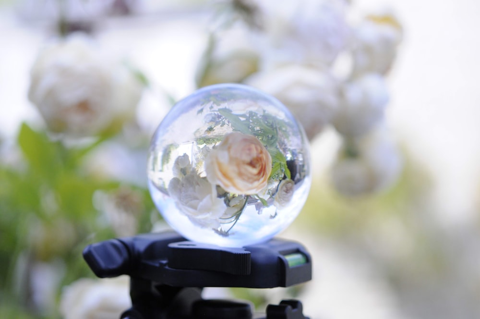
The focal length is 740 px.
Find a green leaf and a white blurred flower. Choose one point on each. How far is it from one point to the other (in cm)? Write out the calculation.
Green leaf: at (40, 152), depth ≈ 60.9 cm
White blurred flower: at (82, 87), depth ≈ 52.7 cm
Difference in the image plane ≈ 6.9 cm
Depth difference = 60.9 - 52.7 = 8.2 cm
Distance = √(difference in the image plane² + depth difference²) = √(6.9² + 8.2²) = 10.7 cm
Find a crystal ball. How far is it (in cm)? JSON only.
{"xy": [229, 166], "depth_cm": 36.4}
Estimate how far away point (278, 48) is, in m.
0.51
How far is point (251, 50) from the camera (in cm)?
53.8
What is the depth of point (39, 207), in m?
0.60
